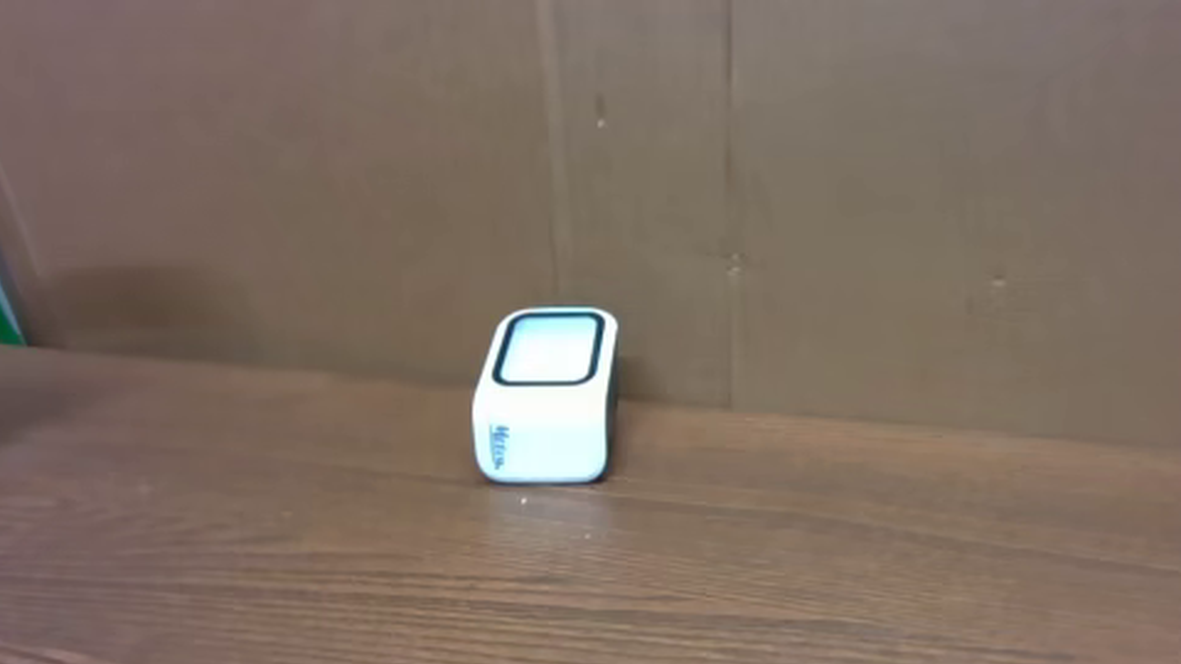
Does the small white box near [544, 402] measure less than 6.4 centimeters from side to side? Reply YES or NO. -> NO
